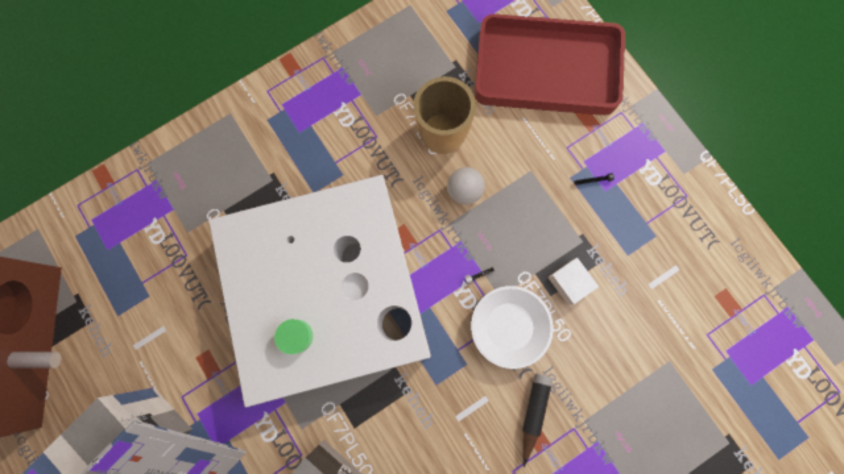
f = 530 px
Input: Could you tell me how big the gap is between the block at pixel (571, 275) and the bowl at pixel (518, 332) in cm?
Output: 2.4 centimetres
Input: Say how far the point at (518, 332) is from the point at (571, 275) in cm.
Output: 7.9 centimetres
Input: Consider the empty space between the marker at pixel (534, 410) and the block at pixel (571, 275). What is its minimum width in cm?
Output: 7.6 centimetres
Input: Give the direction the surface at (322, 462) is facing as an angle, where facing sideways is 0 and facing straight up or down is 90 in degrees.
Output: 1 deg
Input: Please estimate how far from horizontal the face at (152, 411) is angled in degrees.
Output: 90 deg
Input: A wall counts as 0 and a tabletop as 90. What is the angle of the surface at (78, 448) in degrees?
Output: 90 deg
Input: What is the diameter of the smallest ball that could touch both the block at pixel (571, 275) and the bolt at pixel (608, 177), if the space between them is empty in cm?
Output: 8.3 centimetres
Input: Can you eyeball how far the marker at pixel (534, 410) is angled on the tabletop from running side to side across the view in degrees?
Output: 75 deg
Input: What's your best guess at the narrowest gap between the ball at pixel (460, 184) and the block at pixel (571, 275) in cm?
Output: 10.9 centimetres
